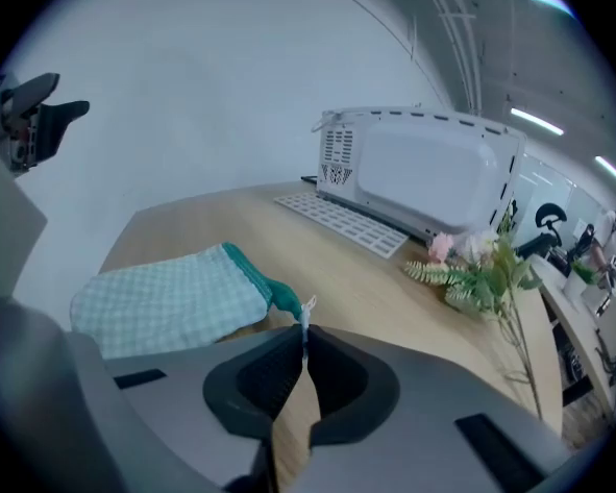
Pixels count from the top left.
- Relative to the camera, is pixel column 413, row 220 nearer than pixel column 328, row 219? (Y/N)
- Y
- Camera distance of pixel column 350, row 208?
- About 429 mm
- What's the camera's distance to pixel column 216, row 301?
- About 138 mm
